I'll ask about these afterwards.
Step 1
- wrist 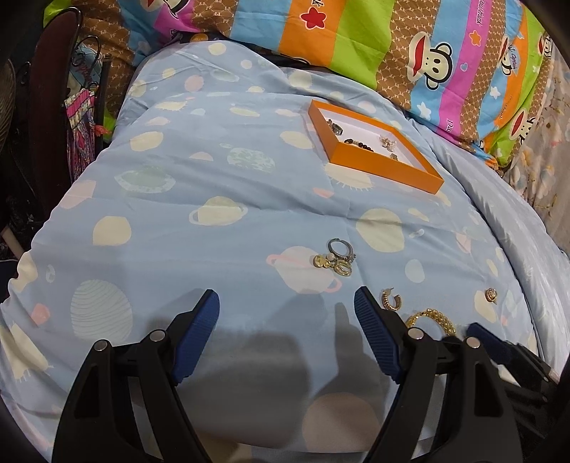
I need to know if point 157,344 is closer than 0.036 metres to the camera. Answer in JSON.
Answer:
{"estimate": false}
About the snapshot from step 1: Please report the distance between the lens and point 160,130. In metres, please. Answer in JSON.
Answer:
{"estimate_m": 0.234}
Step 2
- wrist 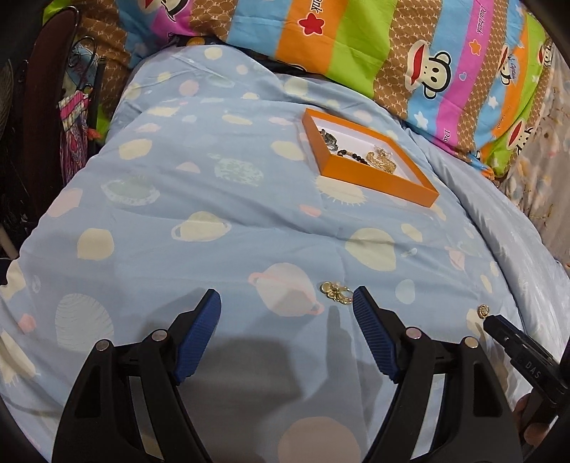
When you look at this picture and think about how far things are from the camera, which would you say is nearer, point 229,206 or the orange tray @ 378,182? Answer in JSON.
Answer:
{"estimate": "point 229,206"}
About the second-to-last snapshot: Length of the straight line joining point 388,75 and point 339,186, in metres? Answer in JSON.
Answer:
{"estimate_m": 0.521}
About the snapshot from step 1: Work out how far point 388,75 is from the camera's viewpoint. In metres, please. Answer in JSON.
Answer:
{"estimate_m": 0.462}
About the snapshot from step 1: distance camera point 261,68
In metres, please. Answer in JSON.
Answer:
{"estimate_m": 0.423}
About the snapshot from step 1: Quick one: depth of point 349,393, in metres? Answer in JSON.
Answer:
{"estimate_m": 0.097}
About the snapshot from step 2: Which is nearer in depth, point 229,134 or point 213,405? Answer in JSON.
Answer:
{"estimate": "point 213,405"}
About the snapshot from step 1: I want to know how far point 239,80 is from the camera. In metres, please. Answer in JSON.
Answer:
{"estimate_m": 0.423}
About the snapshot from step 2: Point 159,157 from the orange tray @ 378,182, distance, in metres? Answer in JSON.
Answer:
{"estimate_m": 0.267}
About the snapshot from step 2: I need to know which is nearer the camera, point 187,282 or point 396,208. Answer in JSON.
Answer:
{"estimate": "point 187,282"}
